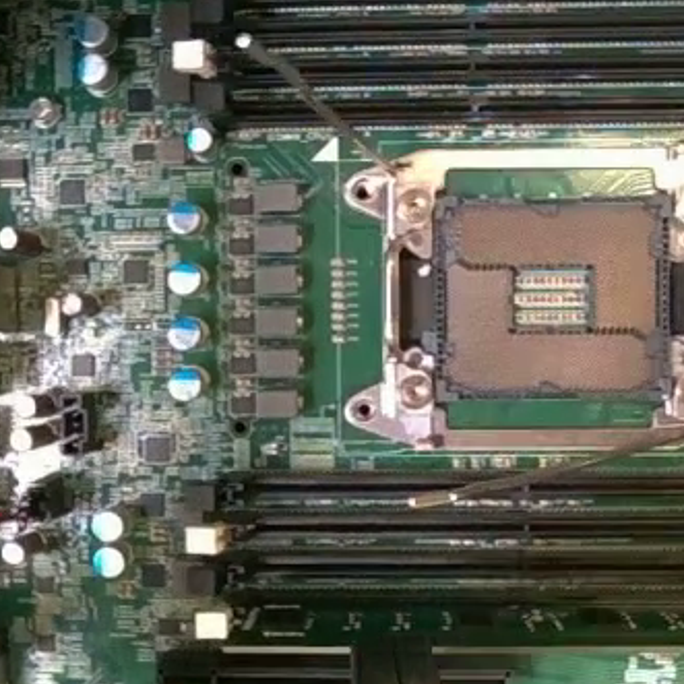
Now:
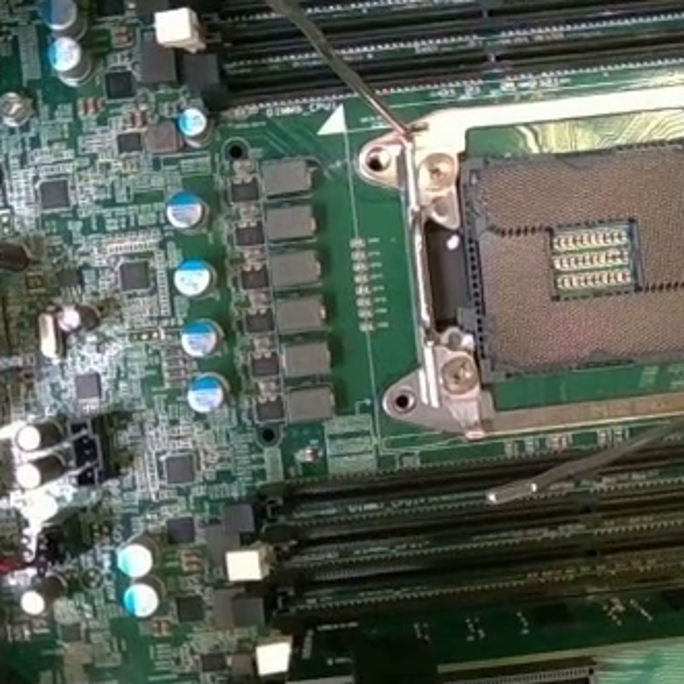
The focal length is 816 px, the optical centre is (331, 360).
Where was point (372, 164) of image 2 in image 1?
[359, 192]
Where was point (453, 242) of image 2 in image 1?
[424, 271]
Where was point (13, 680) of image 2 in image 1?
out of view
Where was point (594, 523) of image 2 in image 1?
[527, 540]
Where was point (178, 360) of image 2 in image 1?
[166, 351]
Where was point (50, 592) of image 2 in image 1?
[31, 546]
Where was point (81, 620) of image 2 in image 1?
[55, 575]
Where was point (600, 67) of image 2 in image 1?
[576, 124]
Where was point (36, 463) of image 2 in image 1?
[29, 430]
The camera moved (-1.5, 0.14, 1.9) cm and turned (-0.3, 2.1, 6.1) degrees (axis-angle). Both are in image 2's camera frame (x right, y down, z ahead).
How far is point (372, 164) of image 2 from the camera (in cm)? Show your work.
Same point in image 1: (359, 192)
Lens distortion: small
Corrected for the turn = (359, 192) rotated by (0.3, -2.1, -6.1) degrees = (311, 187)
Disparity in x = 311 - 372 = -61 px
Pixels from centre = 311 - 331 = -20 px
Depth = (focal length * move right - pixels from centre * move ahead) / disparity = (816 * (-1.5) - (-20) * 1.9) / (-61) = (-1224 - (-38)) / (-61) = -1186 / (-61) = 19.4 cm
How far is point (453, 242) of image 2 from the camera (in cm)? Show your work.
Same point in image 1: (424, 271)
Lens distortion: small
Corrected for the turn = (424, 271) rotated by (0.3, -2.1, -6.1) degrees = (384, 259)
Disparity in x = 384 - 453 = -69 px
Pixels from centre = 384 - 331 = 53 px
Depth = (focal length * move right - pixels from centre * move ahead) / disparity = (816 * (-1.5) - 53 * 1.9) / (-69) = (-1224 - 100.7) / (-69) = -1324.7 / (-69) = 19.2 cm
